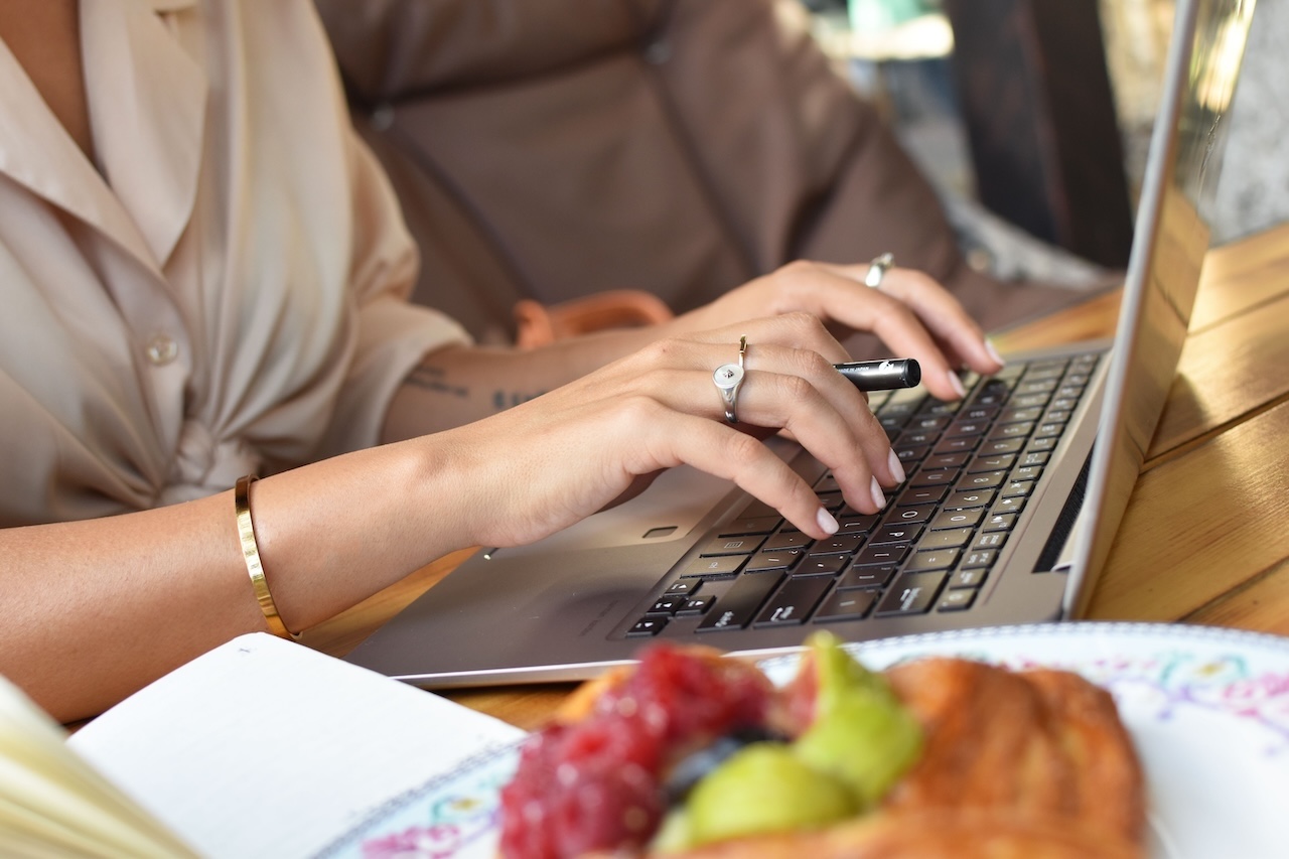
(1) From where the camera is, is point column 20, row 256 the more distant one compared to the gold bangle bracelet at column 254, row 559? Return a boolean.
Solution: true
(2) What's the length of the vector from the gold bangle bracelet at column 254, row 559 to point column 20, row 256 (inches)?
Solution: approximately 10.8 inches
(3) What is the distance between point column 176, row 199 and the notebook page at column 277, row 745, measured point to point (inches)?
Solution: approximately 17.7 inches
(4) the laptop keyboard at column 912, row 524 further from lens than point column 176, row 199
Return a boolean.
Solution: false
(5) In this picture, how far from the camera is the notebook page at column 277, row 745 (inches)?
Solution: approximately 23.0 inches
